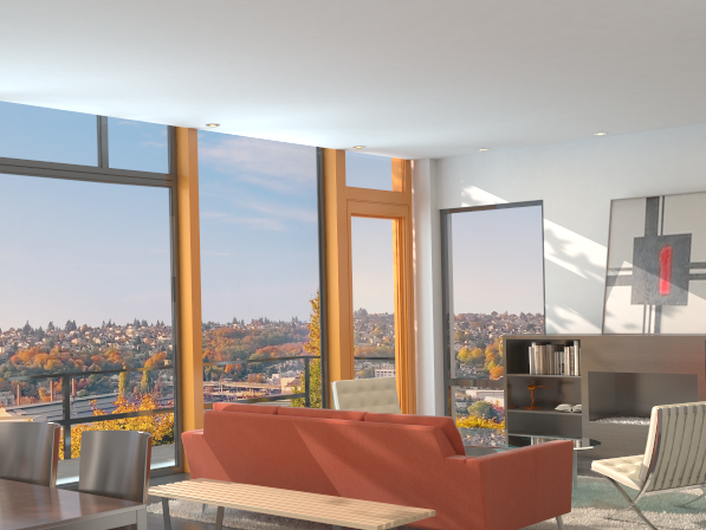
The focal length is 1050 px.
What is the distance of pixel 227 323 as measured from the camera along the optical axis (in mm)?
10163

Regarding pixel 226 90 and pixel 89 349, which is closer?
pixel 226 90

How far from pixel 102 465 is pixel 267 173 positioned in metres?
6.23

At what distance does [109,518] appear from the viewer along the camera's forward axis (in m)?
4.14

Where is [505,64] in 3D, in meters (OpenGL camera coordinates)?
(1.06, 1.39, -7.30)

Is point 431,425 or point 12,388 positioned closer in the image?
point 431,425

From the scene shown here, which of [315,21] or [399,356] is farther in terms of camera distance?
[399,356]

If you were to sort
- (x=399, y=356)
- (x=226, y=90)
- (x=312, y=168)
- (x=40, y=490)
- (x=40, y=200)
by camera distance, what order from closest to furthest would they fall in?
(x=40, y=490), (x=226, y=90), (x=40, y=200), (x=312, y=168), (x=399, y=356)

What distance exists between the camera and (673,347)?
931cm

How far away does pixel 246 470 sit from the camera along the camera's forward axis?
23.0 ft

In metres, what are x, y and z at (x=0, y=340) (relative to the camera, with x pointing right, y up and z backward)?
(-2.79, -0.60, -8.42)

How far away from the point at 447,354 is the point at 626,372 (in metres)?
2.74

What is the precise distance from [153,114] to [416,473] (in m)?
4.37

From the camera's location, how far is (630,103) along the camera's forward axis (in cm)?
880

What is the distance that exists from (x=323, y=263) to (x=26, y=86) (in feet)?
13.5

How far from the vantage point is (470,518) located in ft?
19.1

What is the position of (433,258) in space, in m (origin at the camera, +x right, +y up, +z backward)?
(0.92, 0.07, -11.91)

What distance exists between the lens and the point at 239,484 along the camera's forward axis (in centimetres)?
678

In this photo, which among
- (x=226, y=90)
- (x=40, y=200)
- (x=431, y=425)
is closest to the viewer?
(x=431, y=425)

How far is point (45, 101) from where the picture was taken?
8.35 m

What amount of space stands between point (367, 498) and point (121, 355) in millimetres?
3664

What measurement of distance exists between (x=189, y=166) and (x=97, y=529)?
5.90 meters

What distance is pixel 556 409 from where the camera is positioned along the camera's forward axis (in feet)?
34.0
